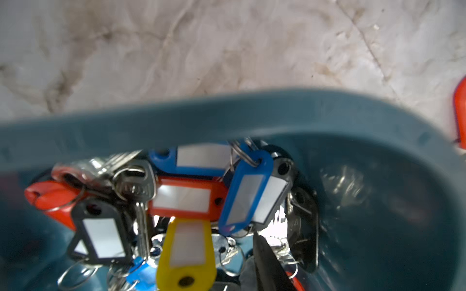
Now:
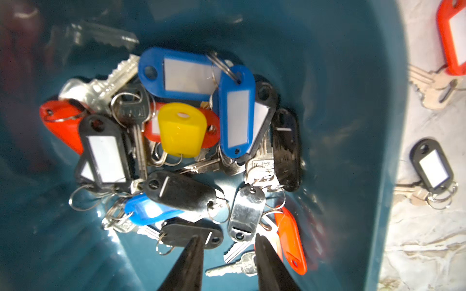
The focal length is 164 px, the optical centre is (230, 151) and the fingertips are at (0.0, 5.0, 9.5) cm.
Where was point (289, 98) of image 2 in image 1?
[307, 175]
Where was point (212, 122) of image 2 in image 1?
[221, 195]
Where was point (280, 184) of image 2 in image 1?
[294, 259]
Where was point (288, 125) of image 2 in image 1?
[306, 206]
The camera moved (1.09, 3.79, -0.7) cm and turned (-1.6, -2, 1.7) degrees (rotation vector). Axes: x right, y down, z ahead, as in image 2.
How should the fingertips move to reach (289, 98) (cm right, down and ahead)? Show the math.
Same point in image 1: (307, 175)
Lens distortion: small
Corrected for the turn = (307, 175) rotated by (1.6, 2, -1.7) degrees = (314, 168)
Disparity in y = 168 − 98 = 70 px
Pixels from centre = 168 − 151 = 17 px
Depth = (focal length × move down − pixels from centre × move ahead) ÷ disparity = (164 × 3.79 − 17 × (-0.7)) ÷ 70 = (621.56 − (-11.9)) ÷ 70 = 633.46 ÷ 70 = 9.0 cm
Right of the camera ≈ 3.2 cm
Down from the camera ≈ -2.7 cm
From the fingertips = (right, down, depth) − fingertips = (3.2, -2.7, 9.0) − (0.0, 5.0, 9.5) = (3.2, -7.7, -0.5) cm
Would the fingertips close on that exact spot? no
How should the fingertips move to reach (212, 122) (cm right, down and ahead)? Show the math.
Same point in image 1: (221, 195)
Lens distortion: small
Corrected for the turn = (221, 195) rotated by (1.6, 2, -1.7) degrees = (228, 190)
Disparity in y = 190 − 122 = 68 px
Pixels from centre = 190 − 151 = 39 px
Depth = (focal length × move down − pixels from centre × move ahead) ÷ disparity = (164 × 3.79 − 39 × (-0.7)) ÷ 68 = (621.56 − (-27.3)) ÷ 68 = 648.86 ÷ 68 = 9.5 cm
Right of the camera = (x − centre x) × depth ÷ focal length = (212 − 230) × 9.5 ÷ 164 = -1.0 cm
Down from the camera = (y − centre y) × depth ÷ focal length = (122 − 151) × 9.5 ÷ 164 = -1.7 cm
From the fingertips = (right, down, depth) − fingertips = (-1.0, -1.7, 9.5) − (0.0, 5.0, 9.5) = (-1.0, -6.7, 0.0) cm
Would the fingertips close on that exact spot? no
